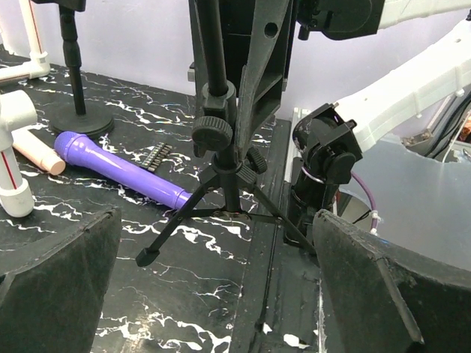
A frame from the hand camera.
<question>Where is the small black tripod at column 235, row 169 left-right relative to the gripper fingers, and how far? Use a full sentence.</question>
<answer>The horizontal offset in the image from the tool tip to the small black tripod at column 235, row 169 is 1.2 centimetres to the right.</answer>
<question>State the distance between the gripper fingertips and the small dark toothed strip. Use a full sentence.</question>
<answer>The straight-line distance between the gripper tips and the small dark toothed strip is 42.2 centimetres.</answer>
<question>Forward gap along the tool axis between gripper tips and the purple microphone? Use a full sentence.</question>
<answer>The purple microphone lies ahead of the gripper tips, along the gripper axis, by 25.1 centimetres.</answer>
<question>Is the target, the purple microphone, left or right of where the fingers are? Tell me briefly.</question>
<answer>The purple microphone lies to the gripper's left.</answer>
<question>If the end effector travels 2.7 centimetres straight along where it's pointed, does it stop short of the small black tripod at column 235, row 169? Write 1 for yes and 0 for no.</question>
<answer>1</answer>
